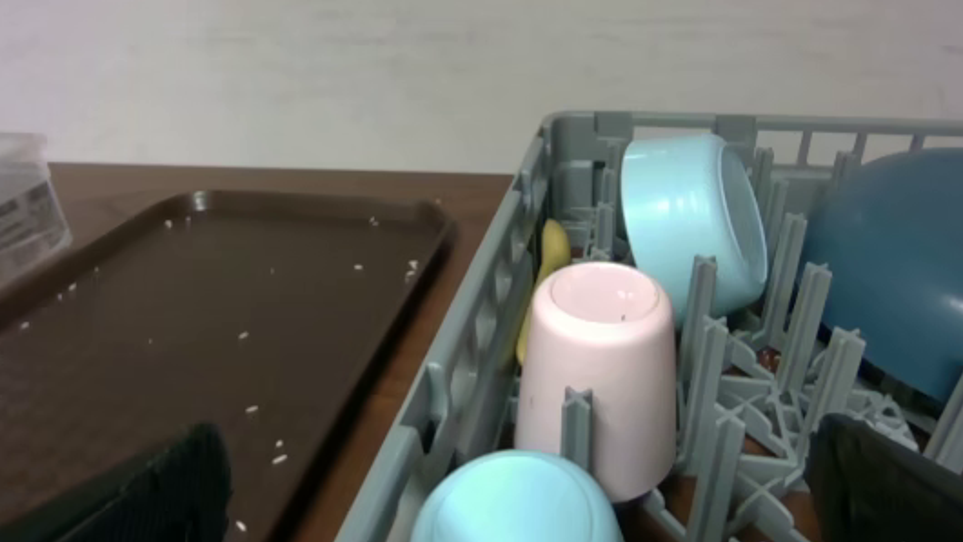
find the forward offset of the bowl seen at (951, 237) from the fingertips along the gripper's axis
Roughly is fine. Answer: approx. 20 cm
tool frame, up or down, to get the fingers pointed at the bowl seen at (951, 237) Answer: down
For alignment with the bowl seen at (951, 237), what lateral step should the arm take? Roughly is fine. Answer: right by 22 cm
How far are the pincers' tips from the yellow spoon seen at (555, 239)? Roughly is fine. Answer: approx. 33 cm
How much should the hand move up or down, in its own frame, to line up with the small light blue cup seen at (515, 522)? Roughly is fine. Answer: down by 6 cm
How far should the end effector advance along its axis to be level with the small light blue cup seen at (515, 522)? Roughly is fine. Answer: approx. 4 cm
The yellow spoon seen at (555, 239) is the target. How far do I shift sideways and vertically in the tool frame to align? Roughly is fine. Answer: right by 3 cm / down by 9 cm
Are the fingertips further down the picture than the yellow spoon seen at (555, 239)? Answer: yes
